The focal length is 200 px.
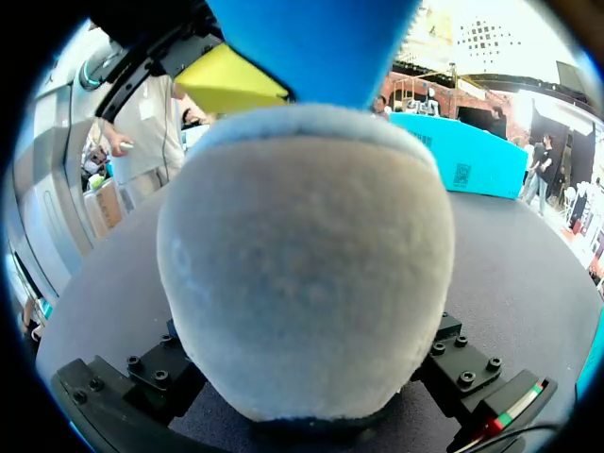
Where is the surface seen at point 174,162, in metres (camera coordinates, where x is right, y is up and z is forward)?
(-0.617, 0.303, 0.671)

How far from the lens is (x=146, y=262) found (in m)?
0.17

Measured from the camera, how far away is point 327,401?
0.122 feet

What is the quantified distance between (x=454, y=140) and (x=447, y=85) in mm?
6668

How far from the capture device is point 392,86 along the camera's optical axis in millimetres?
4411

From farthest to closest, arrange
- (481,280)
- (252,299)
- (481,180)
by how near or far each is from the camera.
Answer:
(481,180) → (481,280) → (252,299)

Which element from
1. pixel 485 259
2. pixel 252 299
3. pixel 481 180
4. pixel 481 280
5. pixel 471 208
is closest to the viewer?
pixel 252 299

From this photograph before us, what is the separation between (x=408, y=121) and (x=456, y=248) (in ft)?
1.35

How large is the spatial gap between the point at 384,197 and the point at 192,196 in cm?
4.3

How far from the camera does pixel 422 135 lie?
374mm

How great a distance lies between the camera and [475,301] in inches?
4.80

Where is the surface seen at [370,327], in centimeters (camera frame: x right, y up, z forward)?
(1.2, -2.0, 3.8)

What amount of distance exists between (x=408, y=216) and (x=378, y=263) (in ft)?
0.04

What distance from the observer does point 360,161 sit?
4.0 centimetres

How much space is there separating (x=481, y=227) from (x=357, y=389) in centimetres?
29.6

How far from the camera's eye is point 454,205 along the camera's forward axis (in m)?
0.27

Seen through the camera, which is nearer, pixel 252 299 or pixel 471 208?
pixel 252 299

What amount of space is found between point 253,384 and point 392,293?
1.62 inches

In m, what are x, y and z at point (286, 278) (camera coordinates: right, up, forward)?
(-0.005, -0.009, 0.037)

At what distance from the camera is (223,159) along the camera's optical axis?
39mm

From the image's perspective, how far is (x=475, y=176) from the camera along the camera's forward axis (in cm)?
29.9

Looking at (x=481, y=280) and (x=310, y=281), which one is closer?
(x=310, y=281)
